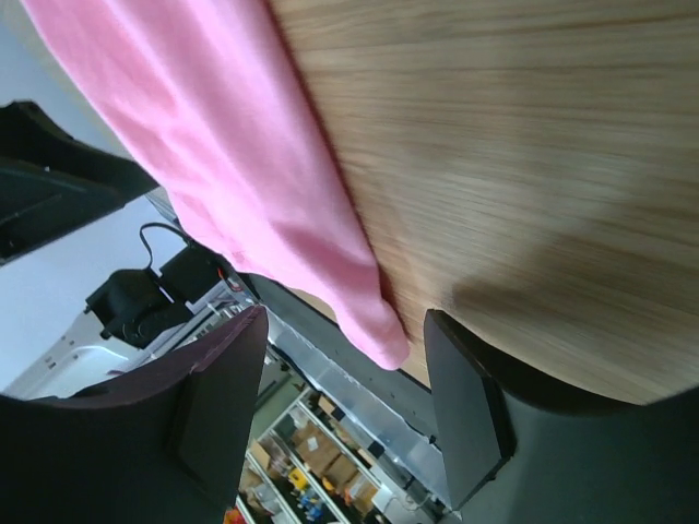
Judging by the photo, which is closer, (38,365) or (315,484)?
(38,365)

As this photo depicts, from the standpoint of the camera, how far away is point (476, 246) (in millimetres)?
109

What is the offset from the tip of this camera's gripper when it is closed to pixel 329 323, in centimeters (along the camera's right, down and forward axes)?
(-1.4, 3.0, 18.2)

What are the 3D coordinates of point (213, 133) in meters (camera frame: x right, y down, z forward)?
(-0.042, -0.039, 0.130)

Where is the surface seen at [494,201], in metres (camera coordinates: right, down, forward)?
(0.031, -0.013, 0.092)

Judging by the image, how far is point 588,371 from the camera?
0.369 feet

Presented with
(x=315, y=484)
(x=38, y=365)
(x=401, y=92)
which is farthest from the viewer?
(x=315, y=484)

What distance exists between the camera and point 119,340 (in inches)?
18.88

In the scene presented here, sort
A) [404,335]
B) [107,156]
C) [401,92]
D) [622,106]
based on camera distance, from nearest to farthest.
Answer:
[622,106], [401,92], [404,335], [107,156]

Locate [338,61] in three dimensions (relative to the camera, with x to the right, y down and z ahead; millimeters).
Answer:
(-3, -46, 98)

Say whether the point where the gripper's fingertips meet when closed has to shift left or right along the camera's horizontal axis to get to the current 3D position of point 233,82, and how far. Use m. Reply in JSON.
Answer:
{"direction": "left", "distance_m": 0.030}

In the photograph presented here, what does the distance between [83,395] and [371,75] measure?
81 millimetres

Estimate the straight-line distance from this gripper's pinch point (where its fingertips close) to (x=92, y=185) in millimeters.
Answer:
214

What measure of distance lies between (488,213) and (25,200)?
0.954 feet

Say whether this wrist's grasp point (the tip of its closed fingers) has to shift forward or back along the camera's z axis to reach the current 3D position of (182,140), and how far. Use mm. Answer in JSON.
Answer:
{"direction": "forward", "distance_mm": 27}

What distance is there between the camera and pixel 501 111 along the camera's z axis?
7.4 centimetres

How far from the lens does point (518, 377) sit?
0.274 feet

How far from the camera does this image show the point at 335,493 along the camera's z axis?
317.7 cm

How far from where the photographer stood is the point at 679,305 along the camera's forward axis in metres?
0.075

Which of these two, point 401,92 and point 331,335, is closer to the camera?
point 401,92

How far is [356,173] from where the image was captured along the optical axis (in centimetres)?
13.0

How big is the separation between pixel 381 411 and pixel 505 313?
13.53 inches

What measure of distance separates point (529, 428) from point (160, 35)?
4.97 inches

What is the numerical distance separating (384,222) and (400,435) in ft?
1.322

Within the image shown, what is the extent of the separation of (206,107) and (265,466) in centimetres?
394.5

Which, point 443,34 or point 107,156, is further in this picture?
point 107,156

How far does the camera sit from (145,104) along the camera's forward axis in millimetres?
167
